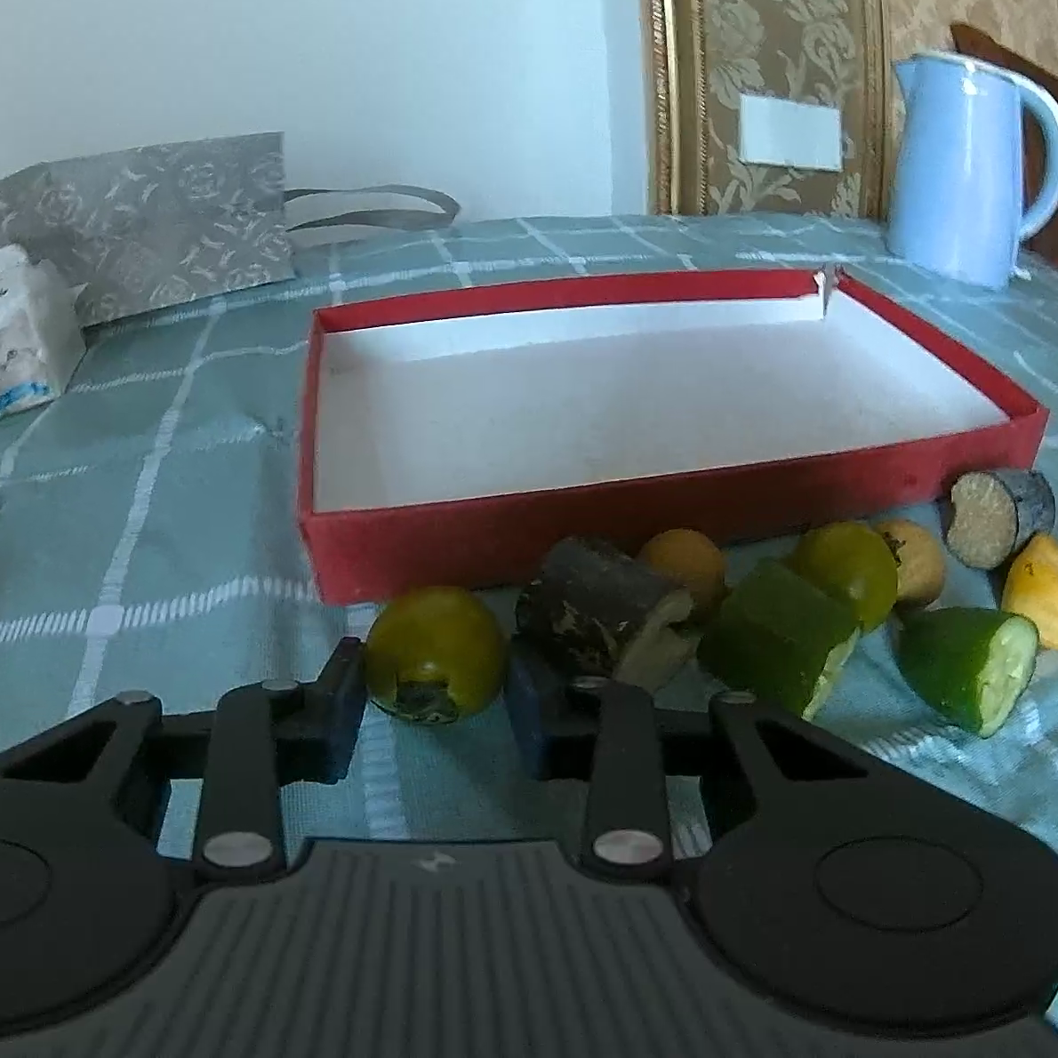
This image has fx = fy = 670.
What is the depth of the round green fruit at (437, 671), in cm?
15.3
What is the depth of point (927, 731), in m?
0.135
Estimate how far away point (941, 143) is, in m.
0.443
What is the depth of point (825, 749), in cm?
7.5
